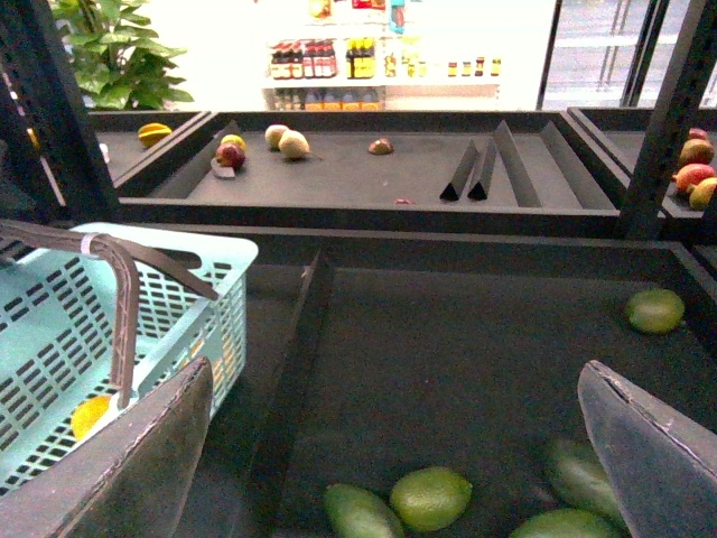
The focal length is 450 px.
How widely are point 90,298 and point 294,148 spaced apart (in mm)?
929

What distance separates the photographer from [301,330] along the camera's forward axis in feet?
2.093

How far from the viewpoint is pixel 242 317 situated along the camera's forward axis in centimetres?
58.0

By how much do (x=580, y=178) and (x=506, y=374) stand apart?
0.762 meters

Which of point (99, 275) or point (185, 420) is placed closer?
point (185, 420)

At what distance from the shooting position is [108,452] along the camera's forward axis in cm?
6.9

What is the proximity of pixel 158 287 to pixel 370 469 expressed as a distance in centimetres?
35.9

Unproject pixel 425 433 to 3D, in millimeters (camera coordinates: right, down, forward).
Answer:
(83, 199, 558)

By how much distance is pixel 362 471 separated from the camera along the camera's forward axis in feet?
1.697

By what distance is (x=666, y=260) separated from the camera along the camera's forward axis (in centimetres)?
76.9

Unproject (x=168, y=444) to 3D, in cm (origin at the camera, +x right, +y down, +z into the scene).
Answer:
(-3.4, 3.0, 7.9)

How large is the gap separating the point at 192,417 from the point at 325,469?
478mm

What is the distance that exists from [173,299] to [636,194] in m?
0.794

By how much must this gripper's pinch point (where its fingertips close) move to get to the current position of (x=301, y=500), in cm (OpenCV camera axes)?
(-7.1, 22.8, 39.1)

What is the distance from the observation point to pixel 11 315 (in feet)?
1.725

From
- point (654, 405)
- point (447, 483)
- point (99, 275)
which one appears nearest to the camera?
point (654, 405)

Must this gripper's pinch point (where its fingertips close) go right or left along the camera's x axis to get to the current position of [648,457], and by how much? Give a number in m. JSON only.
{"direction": "right", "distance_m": 0.044}

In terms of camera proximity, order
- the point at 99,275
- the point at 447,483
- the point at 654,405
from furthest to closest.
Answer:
the point at 99,275, the point at 447,483, the point at 654,405

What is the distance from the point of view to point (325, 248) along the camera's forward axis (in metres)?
0.858

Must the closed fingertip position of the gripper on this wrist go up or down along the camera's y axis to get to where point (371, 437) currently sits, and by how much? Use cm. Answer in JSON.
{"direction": "down", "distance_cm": 18.1}

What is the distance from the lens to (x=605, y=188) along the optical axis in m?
1.097

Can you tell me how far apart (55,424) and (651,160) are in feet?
3.223

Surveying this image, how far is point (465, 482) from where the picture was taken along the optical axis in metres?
0.466

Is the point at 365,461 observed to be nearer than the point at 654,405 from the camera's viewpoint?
No

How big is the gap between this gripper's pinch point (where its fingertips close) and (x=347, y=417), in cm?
51.1

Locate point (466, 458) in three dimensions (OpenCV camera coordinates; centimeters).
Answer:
(12.7, 21.8, 52.4)

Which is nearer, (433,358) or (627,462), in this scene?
(627,462)
